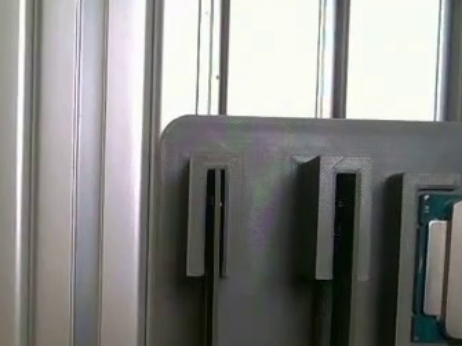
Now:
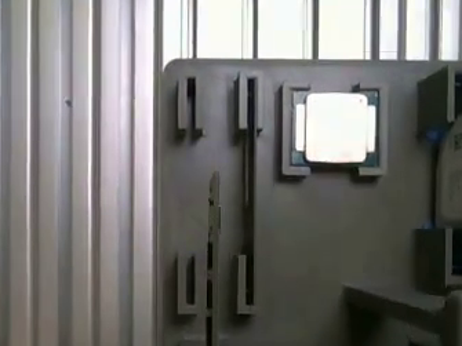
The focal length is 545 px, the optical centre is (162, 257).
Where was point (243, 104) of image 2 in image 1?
[325, 228]
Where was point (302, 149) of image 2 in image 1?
[438, 313]
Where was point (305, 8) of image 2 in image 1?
[441, 14]
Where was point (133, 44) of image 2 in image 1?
[103, 83]
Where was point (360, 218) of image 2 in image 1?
out of view
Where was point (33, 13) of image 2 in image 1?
out of view
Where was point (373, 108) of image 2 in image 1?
out of view
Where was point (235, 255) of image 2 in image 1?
out of view
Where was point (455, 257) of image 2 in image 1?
out of view
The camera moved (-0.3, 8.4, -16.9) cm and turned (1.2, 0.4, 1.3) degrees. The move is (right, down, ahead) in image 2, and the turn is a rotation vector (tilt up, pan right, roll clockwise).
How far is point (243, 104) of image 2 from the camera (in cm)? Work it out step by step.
In image 1: (325, 228)
Lens distortion: small
Without the rotation = (325, 228) rotated by (-1.2, -0.4, -1.3) degrees = (320, 236)
Parallax in y = 236 − 104 = 132 px
Pixels from centre = 236 − 257 = -21 px
Depth = (focal length × move down − pixels from centre × move ahead) ÷ parallax = (545 × 8.4 − (-21) × (-16.9)) ÷ 132 = (4578 − 354.9) ÷ 132 = 4223.1 ÷ 132 = 32.0 cm
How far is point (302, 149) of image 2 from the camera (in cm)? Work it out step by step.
In image 1: (438, 313)
Lens distortion: small
Without the rotation = (438, 313) rotated by (-1.2, -0.4, -1.3) degrees = (435, 318)
Parallax in y = 318 − 149 = 169 px
Pixels from centre = 318 − 257 = 61 px
Depth = (focal length × move down − pixels from centre × move ahead) ÷ parallax = (545 × 8.4 − 61 × (-16.9)) ÷ 169 = (4578 − (-1030.9)) ÷ 169 = 5608.9 ÷ 169 = 33.2 cm
